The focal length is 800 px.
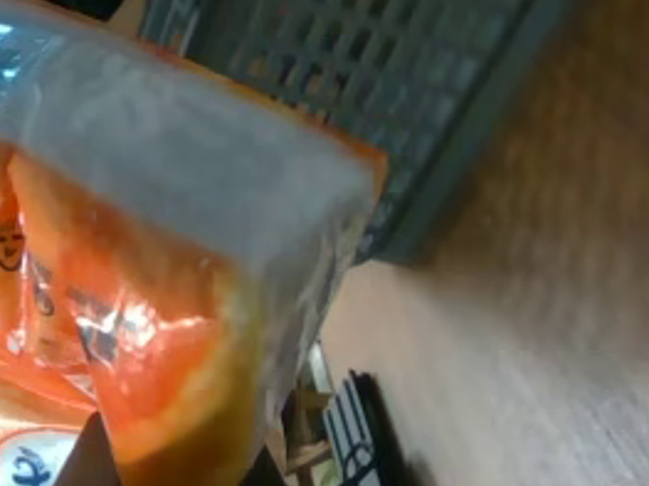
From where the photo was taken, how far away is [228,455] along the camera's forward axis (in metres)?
0.079

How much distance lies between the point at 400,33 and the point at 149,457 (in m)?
0.579

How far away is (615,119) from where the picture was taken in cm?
56.6

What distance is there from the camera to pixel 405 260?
2.533 ft

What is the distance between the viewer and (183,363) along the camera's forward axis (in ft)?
0.243

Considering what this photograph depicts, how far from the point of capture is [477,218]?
2.244ft

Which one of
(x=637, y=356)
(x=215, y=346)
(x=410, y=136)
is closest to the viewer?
(x=215, y=346)

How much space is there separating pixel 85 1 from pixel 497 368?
15.50 inches

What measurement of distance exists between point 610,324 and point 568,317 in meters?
0.037

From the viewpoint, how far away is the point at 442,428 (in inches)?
25.98

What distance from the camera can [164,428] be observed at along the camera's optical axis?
0.076 metres

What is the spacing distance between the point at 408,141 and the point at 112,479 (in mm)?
631

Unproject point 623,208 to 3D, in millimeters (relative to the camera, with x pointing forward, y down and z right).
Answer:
(543, -23, 182)

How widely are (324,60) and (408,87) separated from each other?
0.253ft

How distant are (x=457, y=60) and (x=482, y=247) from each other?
5.89 inches

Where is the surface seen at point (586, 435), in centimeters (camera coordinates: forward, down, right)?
(52.9, 11.3, 15.1)

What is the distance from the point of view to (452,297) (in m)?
0.691

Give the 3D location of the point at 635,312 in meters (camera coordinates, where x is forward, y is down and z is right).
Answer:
(0.514, 0.038, 0.176)

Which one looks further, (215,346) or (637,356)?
(637,356)

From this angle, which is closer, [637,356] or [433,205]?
[637,356]

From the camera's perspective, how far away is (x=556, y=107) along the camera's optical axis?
2.051 feet

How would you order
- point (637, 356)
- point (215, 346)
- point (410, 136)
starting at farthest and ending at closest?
point (410, 136) > point (637, 356) > point (215, 346)
